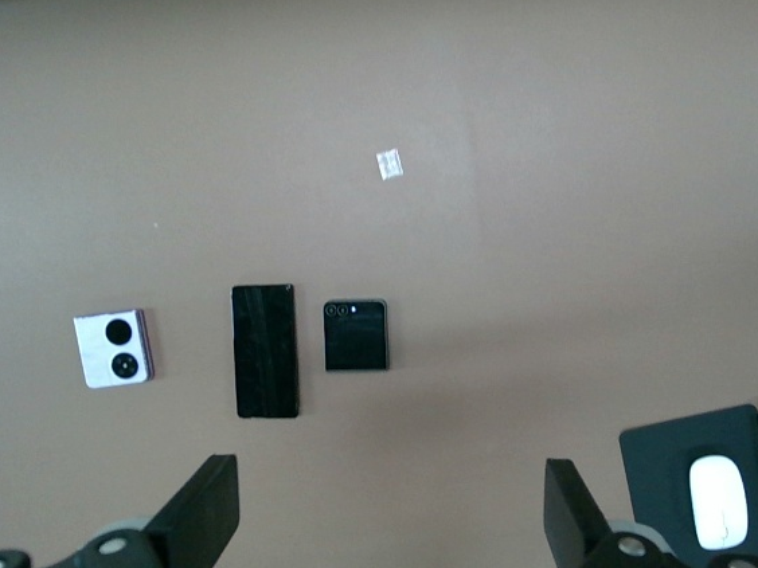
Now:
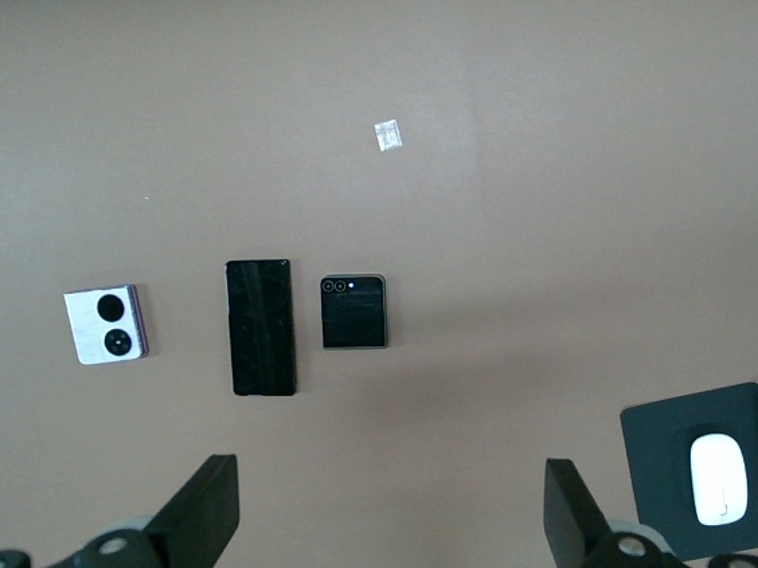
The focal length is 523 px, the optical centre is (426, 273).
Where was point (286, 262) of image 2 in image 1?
[290, 287]
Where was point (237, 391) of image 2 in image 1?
[240, 414]
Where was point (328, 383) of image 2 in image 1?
[331, 405]
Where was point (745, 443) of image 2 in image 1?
[743, 465]
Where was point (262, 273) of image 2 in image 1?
[266, 298]
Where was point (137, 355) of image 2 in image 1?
[143, 378]
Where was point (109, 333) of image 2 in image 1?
[116, 357]
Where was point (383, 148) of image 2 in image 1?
[385, 176]
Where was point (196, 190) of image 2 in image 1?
[204, 217]
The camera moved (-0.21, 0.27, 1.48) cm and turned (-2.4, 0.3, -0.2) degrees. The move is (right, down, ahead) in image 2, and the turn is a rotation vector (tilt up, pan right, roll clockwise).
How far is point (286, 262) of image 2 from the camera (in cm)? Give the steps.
In image 1: (290, 287)
Lens distortion: small
Corrected for the turn = (290, 287) rotated by (2.4, -0.3, 0.2) degrees = (287, 265)
Shift in y = 265 - 262 = 3 px, too small to triangulate
Estimated depth ≈ 58.1 cm
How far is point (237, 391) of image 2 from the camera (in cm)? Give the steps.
In image 1: (240, 414)
Lens distortion: small
Corrected for the turn = (240, 414) rotated by (2.4, -0.3, 0.2) degrees = (238, 390)
Shift in x = 238 - 237 = 1 px, too small to triangulate
Estimated depth ≈ 60.2 cm
